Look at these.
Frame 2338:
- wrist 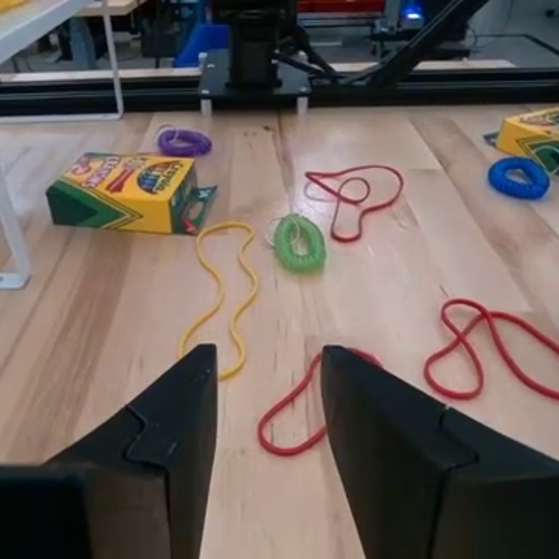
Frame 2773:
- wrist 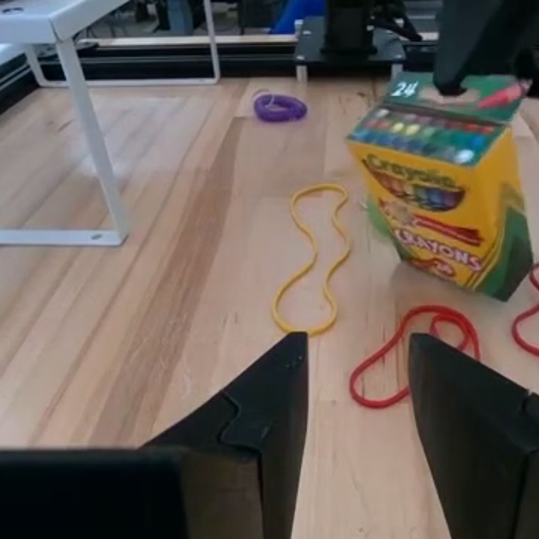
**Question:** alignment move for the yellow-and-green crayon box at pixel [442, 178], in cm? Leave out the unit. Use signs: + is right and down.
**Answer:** 4.5, -2.2

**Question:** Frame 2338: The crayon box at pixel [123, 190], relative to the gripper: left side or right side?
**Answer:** left

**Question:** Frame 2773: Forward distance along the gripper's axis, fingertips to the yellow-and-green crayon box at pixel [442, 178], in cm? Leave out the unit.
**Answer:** 12.0

